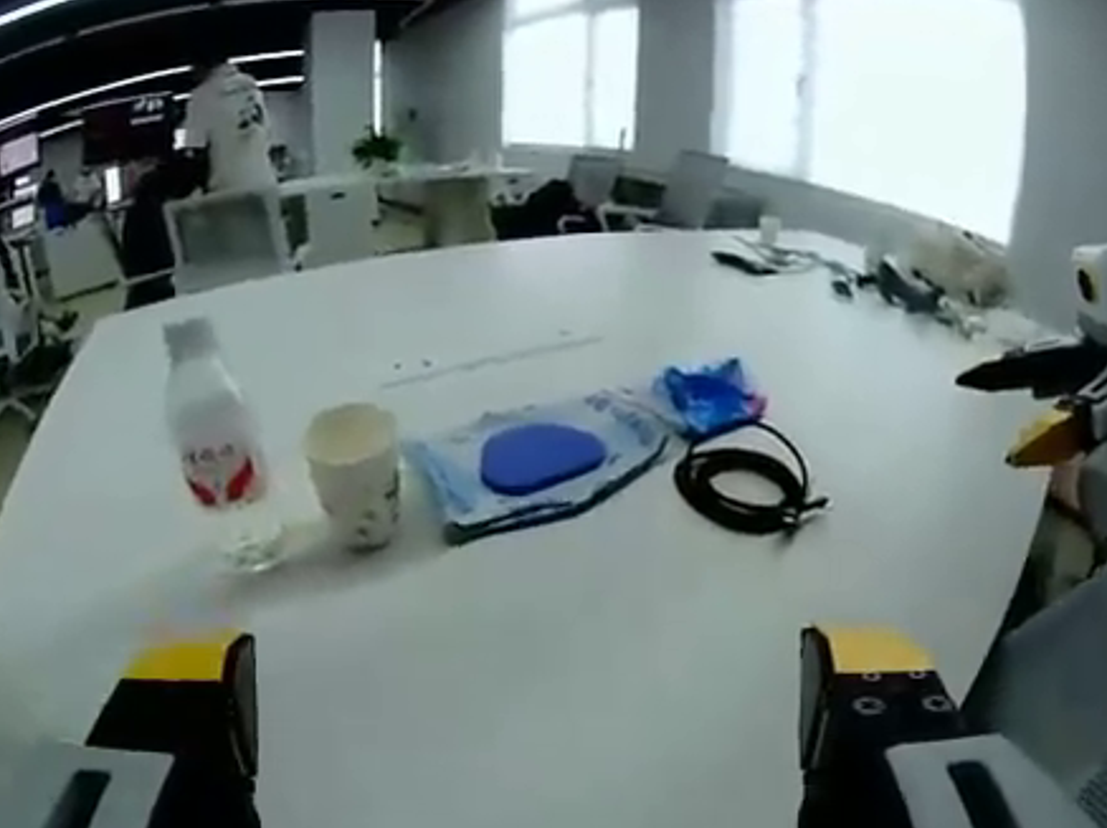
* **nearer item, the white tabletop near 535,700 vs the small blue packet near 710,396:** white tabletop
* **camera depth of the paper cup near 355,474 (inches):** 12.3
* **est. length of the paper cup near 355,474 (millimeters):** 99
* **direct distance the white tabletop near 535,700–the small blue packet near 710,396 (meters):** 0.374
